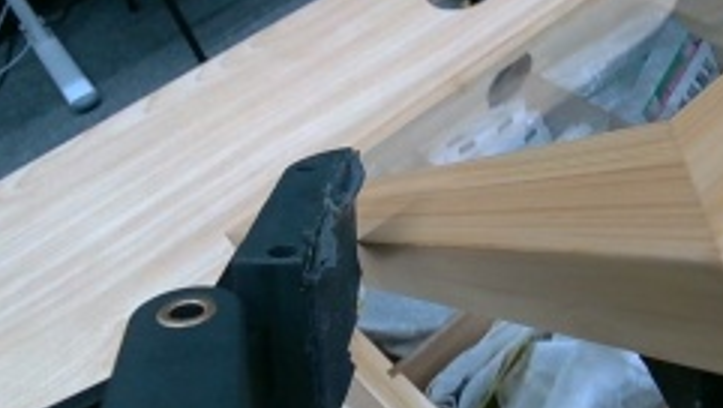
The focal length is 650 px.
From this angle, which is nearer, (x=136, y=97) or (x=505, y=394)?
(x=505, y=394)

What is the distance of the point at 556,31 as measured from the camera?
0.303 m

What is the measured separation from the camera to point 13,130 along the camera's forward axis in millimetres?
1706

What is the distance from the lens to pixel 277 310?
0.084 m

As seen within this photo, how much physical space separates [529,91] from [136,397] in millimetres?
255

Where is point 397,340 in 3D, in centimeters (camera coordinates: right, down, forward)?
(1.3, 4.8, 22.8)

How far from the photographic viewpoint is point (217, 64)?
0.488 m

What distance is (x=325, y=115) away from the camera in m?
0.423

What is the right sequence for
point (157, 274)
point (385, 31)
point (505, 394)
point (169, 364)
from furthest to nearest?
point (385, 31) → point (157, 274) → point (505, 394) → point (169, 364)

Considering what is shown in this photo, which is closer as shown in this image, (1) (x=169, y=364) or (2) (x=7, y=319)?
(1) (x=169, y=364)

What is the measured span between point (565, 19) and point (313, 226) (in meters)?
0.258

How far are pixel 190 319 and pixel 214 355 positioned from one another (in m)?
0.011

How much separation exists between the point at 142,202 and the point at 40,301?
76 mm

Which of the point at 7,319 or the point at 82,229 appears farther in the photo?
the point at 82,229

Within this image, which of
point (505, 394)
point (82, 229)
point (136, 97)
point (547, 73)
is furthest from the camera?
point (136, 97)

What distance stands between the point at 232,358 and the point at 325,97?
0.374 metres

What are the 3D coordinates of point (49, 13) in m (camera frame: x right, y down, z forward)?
(-0.907, -0.559, 2.046)

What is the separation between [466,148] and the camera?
0.283m

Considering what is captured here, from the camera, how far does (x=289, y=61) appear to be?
472 millimetres

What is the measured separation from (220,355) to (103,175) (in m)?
0.385

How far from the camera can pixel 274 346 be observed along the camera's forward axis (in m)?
0.085

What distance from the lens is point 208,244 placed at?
367 mm

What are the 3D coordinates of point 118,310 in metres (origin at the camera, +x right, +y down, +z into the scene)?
(-0.123, 0.055, 0.350)
